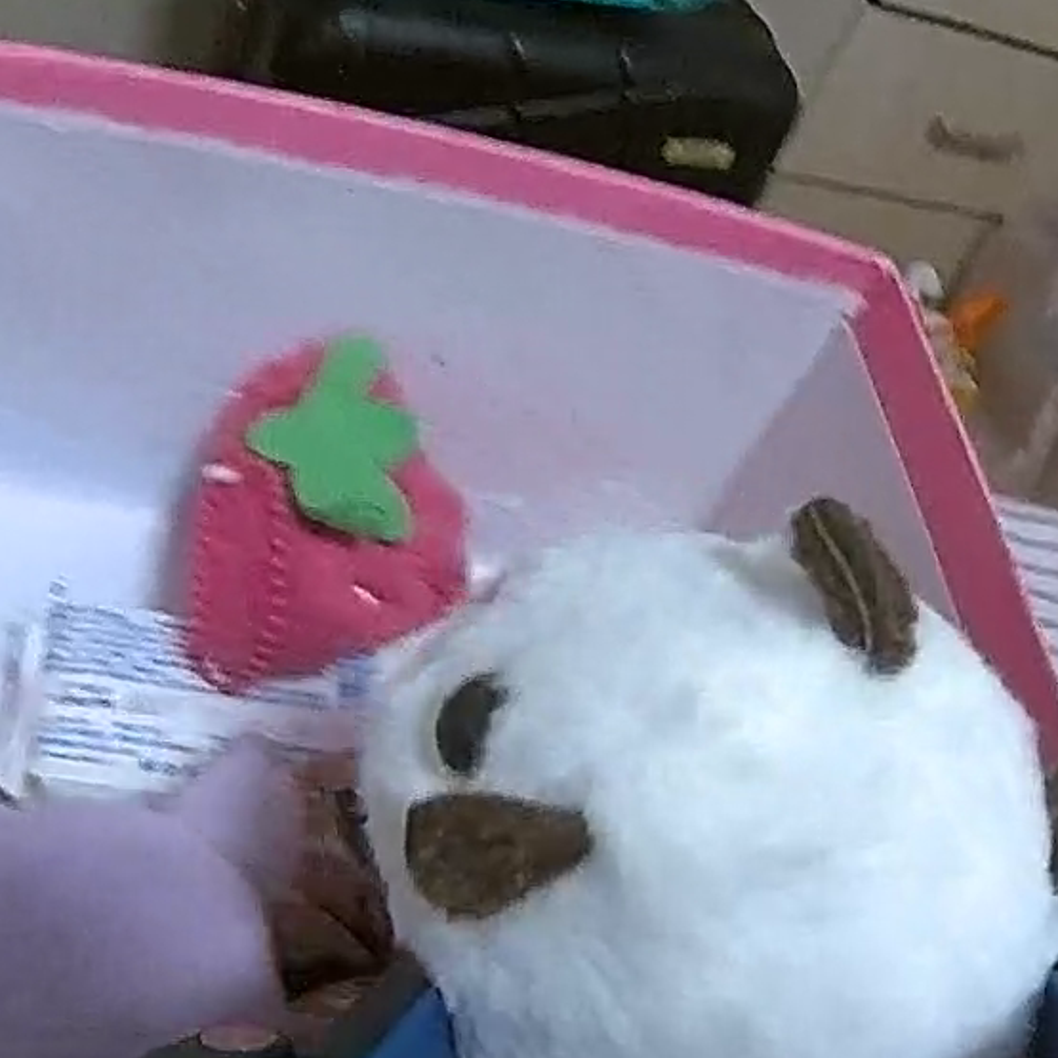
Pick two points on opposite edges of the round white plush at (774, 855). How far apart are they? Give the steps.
True span ≈ 6.1 cm
Opposite edges: (416, 953), (1041, 783)
Span in the image = sqrt((1041 - 416)^2 + (953 - 783)^2) = 648 px
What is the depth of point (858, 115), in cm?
113.9
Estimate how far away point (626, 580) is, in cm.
13.2
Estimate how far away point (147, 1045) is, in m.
0.151
